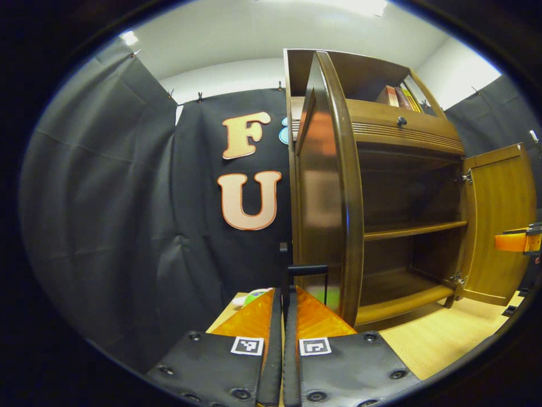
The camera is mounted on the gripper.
The shoe cabinet near (405, 141) and point (276, 120): distance? Answer in inches. Return JSON.
Answer: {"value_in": 29.0}
Give the depth of the shoe cabinet near (405, 141) relative to the camera. Answer in inches. Return JSON.
Answer: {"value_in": 13.1}
Which has the larger distance to the camera, point (170, 272) or point (206, 221)? Return JSON.
Answer: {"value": "point (206, 221)"}
